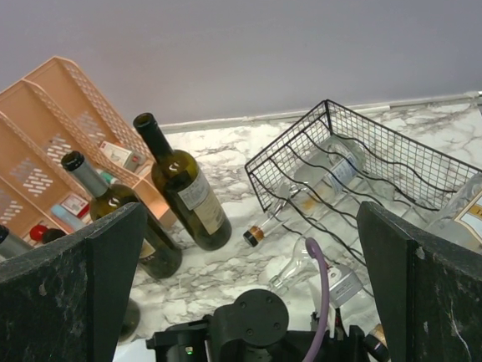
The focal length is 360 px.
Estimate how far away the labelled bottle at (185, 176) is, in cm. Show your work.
Real size: about 6.9 cm
Edges: (161, 194), (199, 167)
Size in the image = sqrt((199 - 161)^2 + (194 - 167)^2) = 47 px
Distance = focal length * real size / size in the image = 360 * 6.9 / 47 = 52.9 cm
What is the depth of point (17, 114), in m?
0.724
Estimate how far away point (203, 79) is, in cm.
84.2
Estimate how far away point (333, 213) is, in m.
0.651
